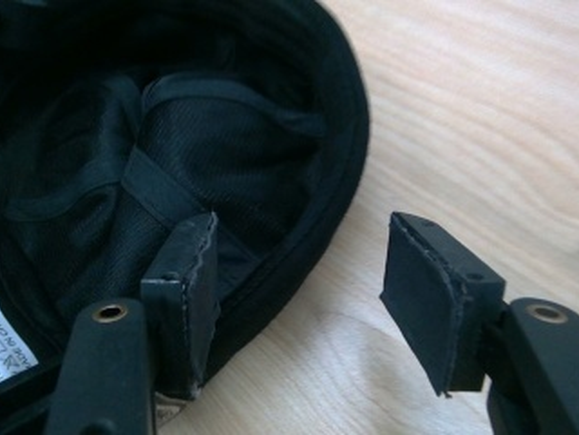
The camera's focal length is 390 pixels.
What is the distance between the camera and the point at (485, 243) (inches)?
6.0 in.
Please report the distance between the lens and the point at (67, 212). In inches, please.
6.3 in.
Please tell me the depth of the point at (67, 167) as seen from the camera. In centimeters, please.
17.5 cm.
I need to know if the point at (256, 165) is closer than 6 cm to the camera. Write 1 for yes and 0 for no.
0
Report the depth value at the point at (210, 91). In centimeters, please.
15.6 cm.
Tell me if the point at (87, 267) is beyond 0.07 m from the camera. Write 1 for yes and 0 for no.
1
